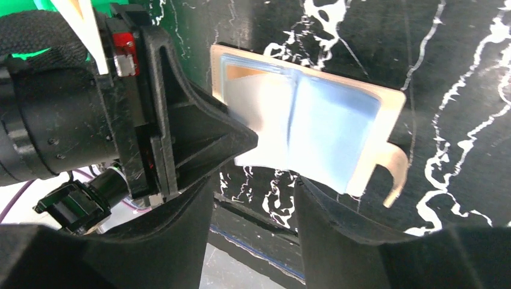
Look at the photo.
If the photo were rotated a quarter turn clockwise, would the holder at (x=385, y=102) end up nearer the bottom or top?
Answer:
bottom
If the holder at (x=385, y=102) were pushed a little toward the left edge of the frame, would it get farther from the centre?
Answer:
no
